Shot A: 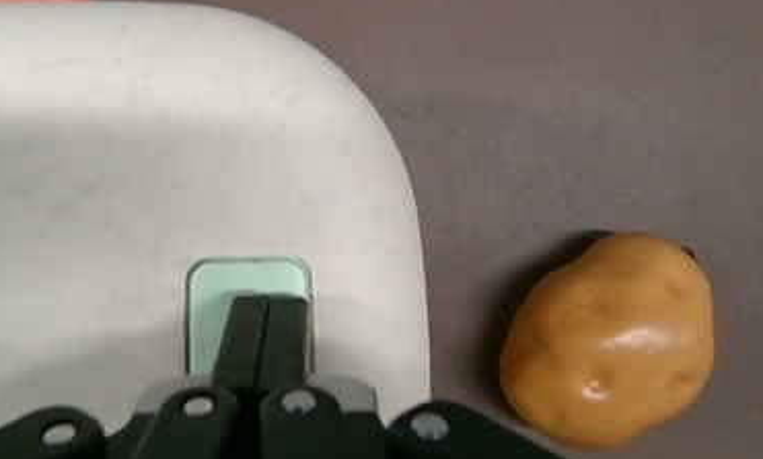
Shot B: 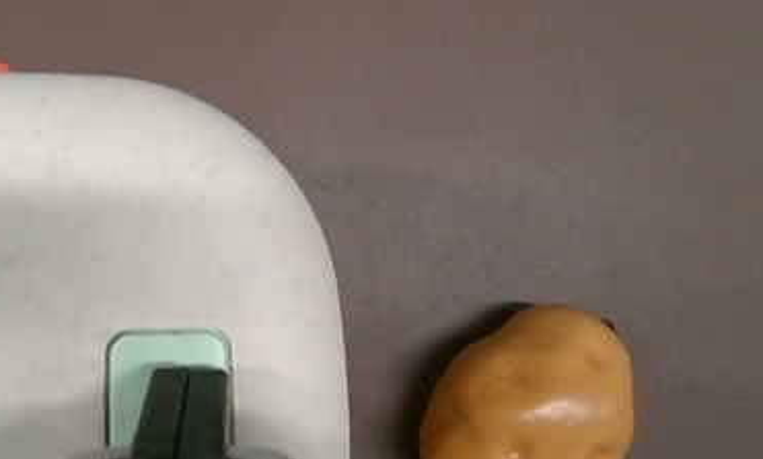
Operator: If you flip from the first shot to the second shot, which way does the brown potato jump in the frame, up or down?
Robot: down
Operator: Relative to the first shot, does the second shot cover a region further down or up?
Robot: up
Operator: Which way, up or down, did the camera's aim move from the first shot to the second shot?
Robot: up
